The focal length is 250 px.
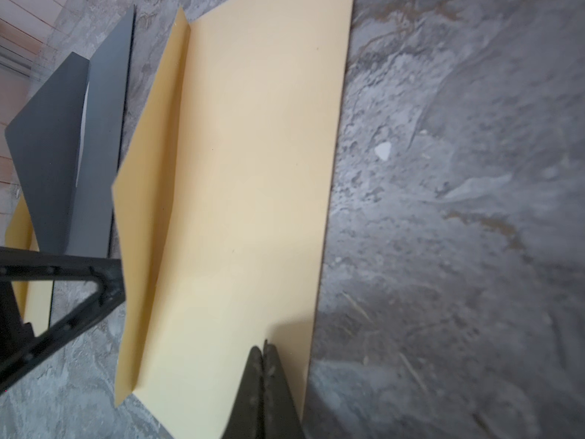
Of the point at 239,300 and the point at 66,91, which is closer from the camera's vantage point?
the point at 239,300

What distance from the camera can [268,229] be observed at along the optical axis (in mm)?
108

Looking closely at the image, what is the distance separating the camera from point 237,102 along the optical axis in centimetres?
12.6

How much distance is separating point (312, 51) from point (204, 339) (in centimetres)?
13.3

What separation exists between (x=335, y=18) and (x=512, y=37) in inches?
2.39

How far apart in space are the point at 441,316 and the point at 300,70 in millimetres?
101

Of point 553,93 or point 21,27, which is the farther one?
point 21,27

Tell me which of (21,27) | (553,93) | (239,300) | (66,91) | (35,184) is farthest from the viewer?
(21,27)

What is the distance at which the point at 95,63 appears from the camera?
0.265 metres

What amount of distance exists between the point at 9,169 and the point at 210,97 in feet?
2.318

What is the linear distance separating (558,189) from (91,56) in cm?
42.4

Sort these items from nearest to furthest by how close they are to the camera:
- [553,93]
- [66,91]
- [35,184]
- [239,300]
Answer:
[553,93]
[239,300]
[35,184]
[66,91]

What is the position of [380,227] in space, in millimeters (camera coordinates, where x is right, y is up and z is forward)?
(29, -2, 87)

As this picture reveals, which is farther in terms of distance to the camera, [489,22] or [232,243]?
[232,243]

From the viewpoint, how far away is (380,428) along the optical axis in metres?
0.080

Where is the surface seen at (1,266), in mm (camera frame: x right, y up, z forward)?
(-122, -19, 92)

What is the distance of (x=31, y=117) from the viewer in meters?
0.220

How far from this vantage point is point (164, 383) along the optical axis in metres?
0.130

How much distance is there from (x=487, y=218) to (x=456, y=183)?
0.012m

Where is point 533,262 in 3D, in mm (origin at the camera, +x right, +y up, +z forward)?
(59, -10, 69)

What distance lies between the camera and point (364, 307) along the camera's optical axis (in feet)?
0.285

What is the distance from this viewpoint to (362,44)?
0.325 feet

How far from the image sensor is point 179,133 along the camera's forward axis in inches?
5.79
